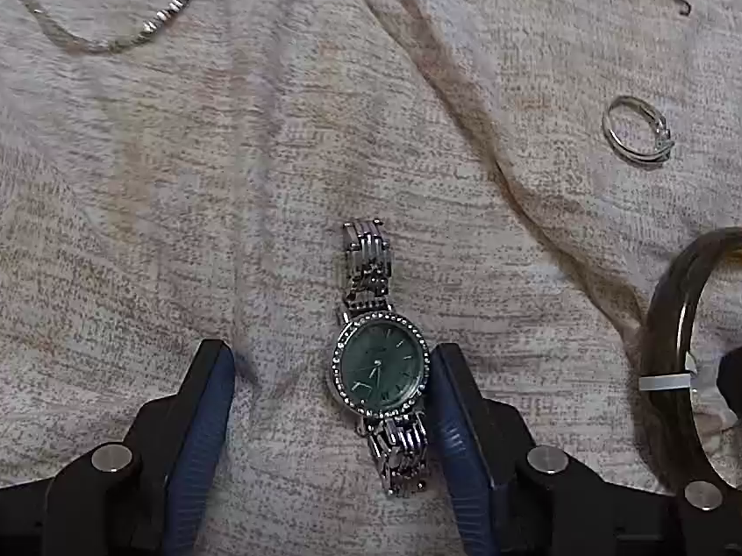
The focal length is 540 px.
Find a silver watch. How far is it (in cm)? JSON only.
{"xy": [379, 374], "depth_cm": 9.6}
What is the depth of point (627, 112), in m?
0.117
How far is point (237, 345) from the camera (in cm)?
9.6
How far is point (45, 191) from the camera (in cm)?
10.2
